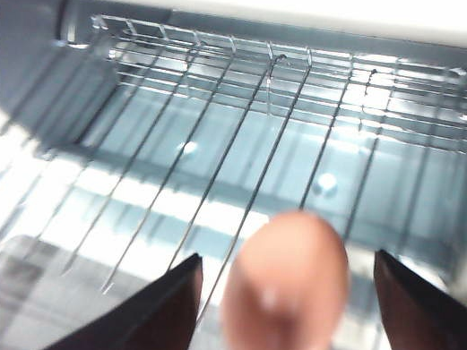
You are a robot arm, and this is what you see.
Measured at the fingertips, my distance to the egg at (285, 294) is 0.013 m.
